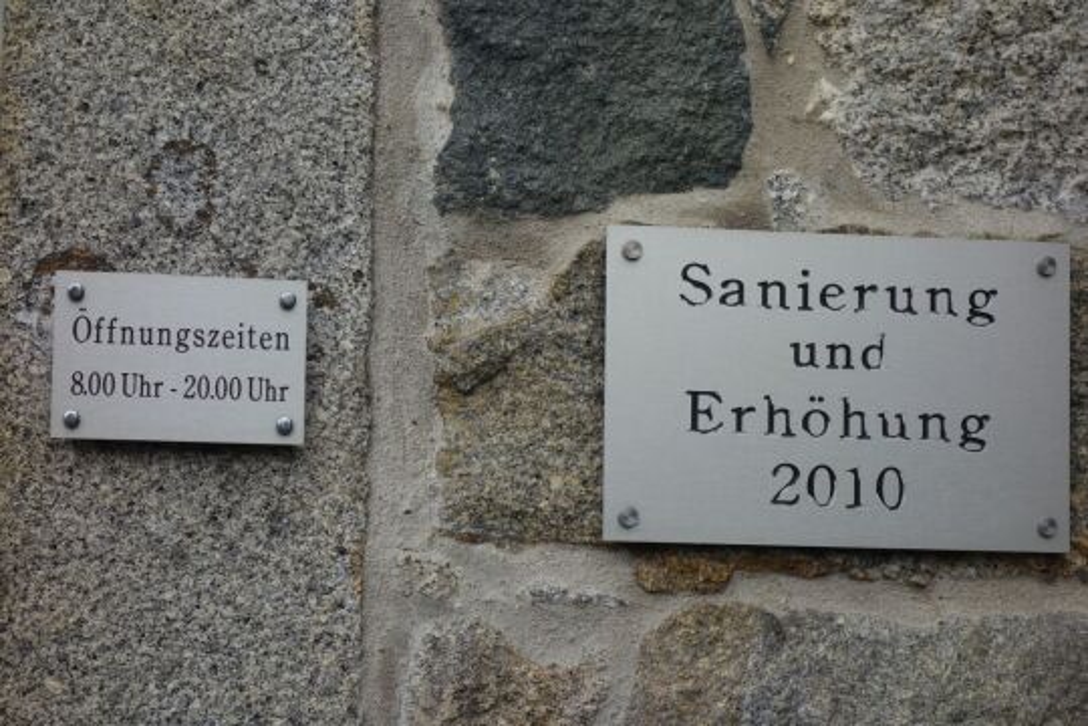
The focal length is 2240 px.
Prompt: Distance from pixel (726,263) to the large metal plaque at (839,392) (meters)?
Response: It comes to 0.11 m.

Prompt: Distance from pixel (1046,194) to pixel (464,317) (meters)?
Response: It comes to 0.40 m.

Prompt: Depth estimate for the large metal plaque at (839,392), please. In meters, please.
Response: That's 1.45 m.

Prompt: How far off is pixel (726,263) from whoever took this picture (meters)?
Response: The camera is 1.45 m from pixel (726,263).

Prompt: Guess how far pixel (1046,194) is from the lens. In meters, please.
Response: The camera is 1.49 m from pixel (1046,194).

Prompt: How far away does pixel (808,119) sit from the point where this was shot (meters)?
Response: Its depth is about 1.48 m.

